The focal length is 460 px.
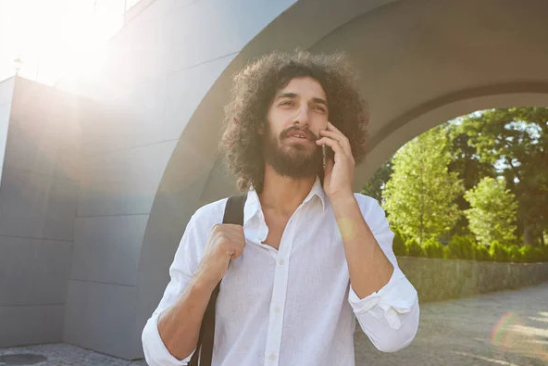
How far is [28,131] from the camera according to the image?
6181 millimetres

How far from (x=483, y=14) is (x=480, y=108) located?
2.66m

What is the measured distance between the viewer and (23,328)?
5.96 meters

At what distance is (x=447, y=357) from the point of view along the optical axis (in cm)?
674

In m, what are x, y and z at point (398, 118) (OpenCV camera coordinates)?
(2.13, -1.11, 7.87)

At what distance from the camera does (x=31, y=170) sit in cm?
621

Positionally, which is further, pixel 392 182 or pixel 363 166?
pixel 392 182

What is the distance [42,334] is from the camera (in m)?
6.12

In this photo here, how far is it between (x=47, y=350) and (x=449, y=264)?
1328cm

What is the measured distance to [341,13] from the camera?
4.89 meters

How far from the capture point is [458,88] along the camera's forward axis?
713 cm

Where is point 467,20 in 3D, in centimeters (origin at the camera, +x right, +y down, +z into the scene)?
(229, -191, 542)

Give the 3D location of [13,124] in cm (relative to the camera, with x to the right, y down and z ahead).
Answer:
(-343, -77, 603)

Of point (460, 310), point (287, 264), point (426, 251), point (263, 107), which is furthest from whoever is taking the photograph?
point (426, 251)

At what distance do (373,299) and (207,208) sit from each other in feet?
2.67

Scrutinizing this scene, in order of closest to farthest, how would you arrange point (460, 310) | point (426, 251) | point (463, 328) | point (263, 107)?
point (263, 107) → point (463, 328) → point (460, 310) → point (426, 251)

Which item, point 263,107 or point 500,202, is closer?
point 263,107

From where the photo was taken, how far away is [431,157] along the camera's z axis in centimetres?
2371

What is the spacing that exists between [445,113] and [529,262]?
1935 cm

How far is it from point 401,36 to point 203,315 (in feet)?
16.7

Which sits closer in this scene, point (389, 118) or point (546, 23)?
point (546, 23)

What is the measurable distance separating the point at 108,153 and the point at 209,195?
5.06ft

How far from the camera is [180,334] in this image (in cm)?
164
